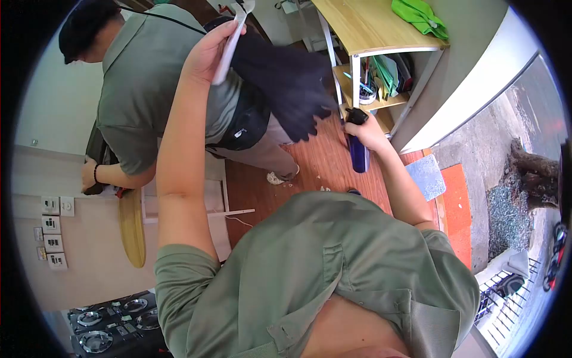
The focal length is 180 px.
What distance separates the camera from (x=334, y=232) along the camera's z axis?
249mm

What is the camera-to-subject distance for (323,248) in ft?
0.754

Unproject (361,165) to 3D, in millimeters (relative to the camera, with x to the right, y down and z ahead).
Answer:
(177, -50, 454)

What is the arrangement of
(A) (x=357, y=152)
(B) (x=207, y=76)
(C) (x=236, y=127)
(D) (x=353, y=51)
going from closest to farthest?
(B) (x=207, y=76), (D) (x=353, y=51), (A) (x=357, y=152), (C) (x=236, y=127)

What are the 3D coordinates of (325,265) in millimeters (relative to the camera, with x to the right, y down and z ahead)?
(39, 99, 208)

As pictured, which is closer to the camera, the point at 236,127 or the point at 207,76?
the point at 207,76

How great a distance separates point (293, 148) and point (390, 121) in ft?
2.336

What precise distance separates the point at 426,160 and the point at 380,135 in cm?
79.9

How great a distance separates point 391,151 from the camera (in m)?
0.317

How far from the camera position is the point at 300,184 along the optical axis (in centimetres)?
131.7

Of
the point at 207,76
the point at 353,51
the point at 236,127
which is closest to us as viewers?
the point at 207,76

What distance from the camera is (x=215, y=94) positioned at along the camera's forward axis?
445 millimetres

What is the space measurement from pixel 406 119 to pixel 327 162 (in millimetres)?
653

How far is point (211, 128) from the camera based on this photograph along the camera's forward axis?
0.492 m

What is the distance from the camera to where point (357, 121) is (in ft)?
1.044

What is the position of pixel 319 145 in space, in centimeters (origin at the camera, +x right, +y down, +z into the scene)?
(19.0, -28.6, 130.3)

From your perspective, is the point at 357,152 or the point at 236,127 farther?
the point at 236,127

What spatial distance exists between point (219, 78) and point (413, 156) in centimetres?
128.8

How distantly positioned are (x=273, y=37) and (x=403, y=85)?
1.380 meters

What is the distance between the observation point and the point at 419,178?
0.850 meters

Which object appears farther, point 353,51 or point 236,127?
point 236,127

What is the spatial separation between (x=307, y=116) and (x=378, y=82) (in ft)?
1.202

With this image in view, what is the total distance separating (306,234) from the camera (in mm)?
247
